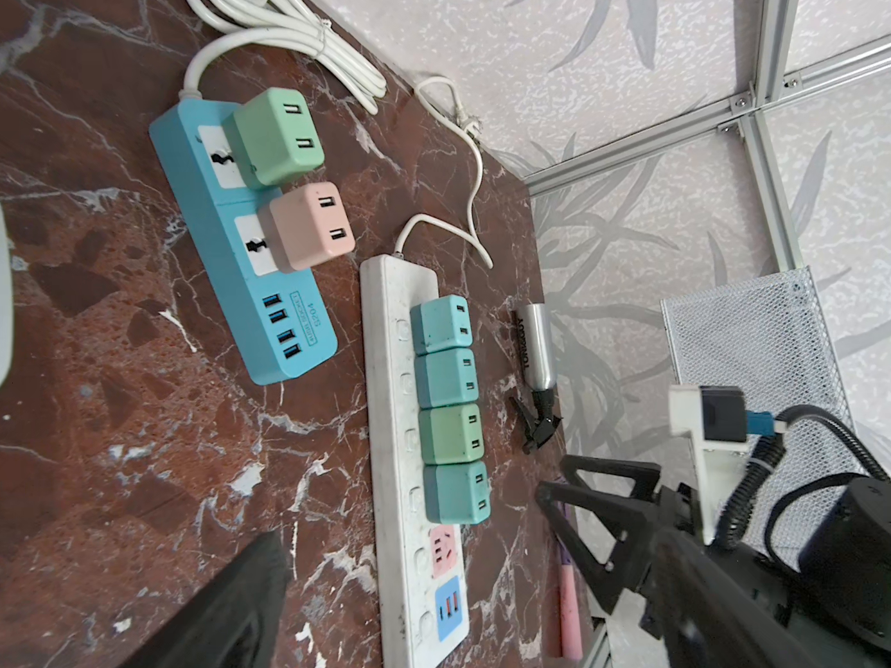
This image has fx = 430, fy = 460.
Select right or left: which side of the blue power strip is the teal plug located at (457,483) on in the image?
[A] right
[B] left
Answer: [A]
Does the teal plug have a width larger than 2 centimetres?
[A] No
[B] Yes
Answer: [B]
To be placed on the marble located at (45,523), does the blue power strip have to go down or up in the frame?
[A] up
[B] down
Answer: [B]
